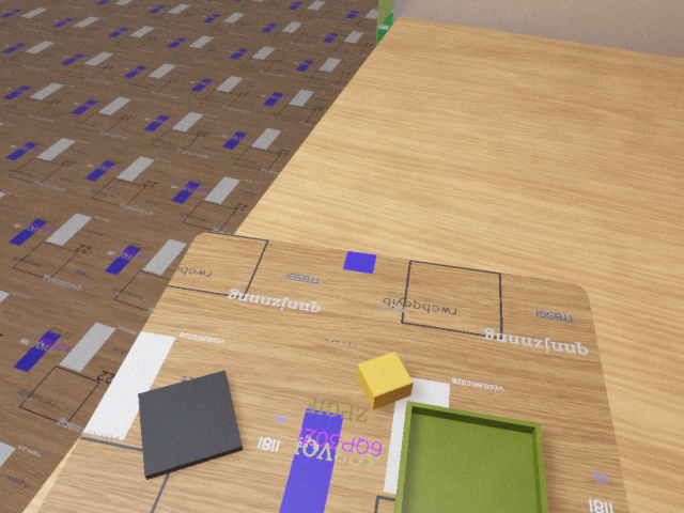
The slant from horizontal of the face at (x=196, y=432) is 0°.
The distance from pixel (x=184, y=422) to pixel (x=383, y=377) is 15 cm.
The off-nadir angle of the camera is 46°.
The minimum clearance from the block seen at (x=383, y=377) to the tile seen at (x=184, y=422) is 10 cm.
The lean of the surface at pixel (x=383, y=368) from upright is 90°.
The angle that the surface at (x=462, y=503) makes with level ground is 0°.
